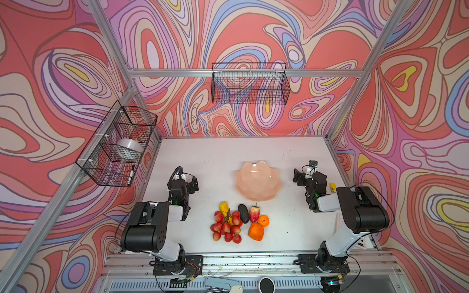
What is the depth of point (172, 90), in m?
1.014
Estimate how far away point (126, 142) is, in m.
0.765
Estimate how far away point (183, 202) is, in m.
0.738
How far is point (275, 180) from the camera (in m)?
0.991
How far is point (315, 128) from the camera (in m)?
1.249
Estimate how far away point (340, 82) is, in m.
0.994
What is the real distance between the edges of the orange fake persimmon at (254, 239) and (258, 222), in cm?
7.3
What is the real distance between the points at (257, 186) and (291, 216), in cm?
23.1
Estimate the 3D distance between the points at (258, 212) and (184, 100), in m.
0.761
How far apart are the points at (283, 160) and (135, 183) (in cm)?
87.3
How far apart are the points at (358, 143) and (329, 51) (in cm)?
50.8
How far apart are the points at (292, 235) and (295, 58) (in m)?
0.859
